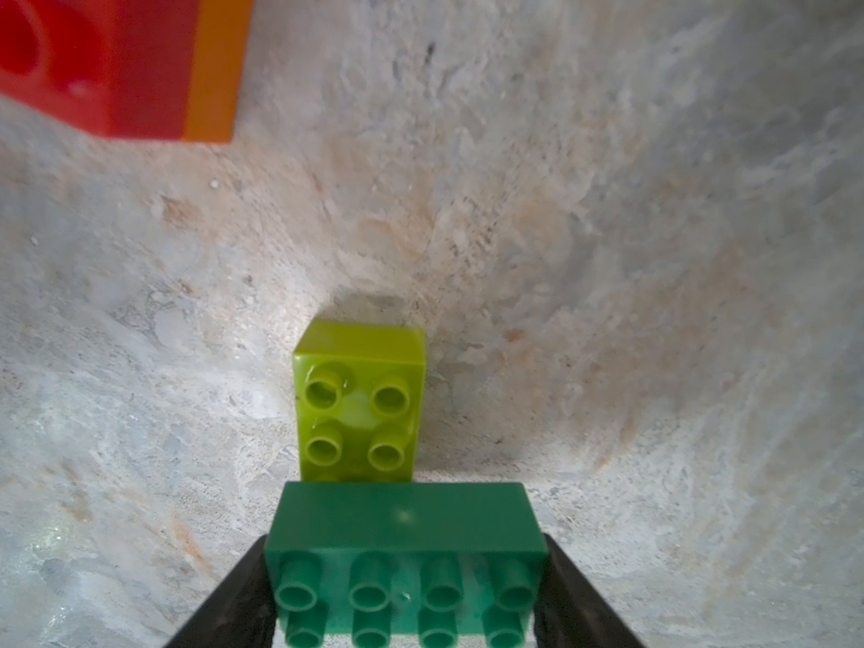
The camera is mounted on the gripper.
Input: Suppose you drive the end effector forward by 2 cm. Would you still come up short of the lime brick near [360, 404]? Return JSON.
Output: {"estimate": false}
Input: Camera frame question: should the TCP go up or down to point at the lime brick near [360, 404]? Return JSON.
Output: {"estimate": "up"}
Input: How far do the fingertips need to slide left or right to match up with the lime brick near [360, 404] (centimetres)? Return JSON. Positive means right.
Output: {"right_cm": -1.0}
